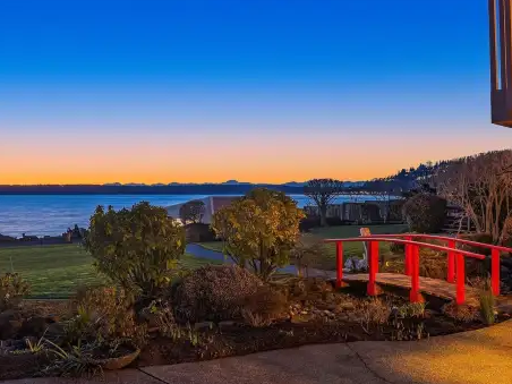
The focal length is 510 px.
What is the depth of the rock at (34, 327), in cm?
627.3
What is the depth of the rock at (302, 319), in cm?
671.9
